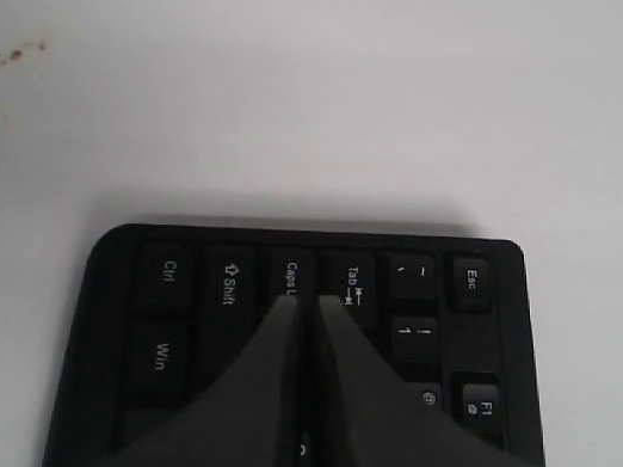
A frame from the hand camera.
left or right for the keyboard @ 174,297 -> Left
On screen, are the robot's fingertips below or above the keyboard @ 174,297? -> Below
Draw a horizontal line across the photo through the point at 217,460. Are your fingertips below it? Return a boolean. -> False
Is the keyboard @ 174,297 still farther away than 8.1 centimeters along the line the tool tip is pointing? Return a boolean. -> False
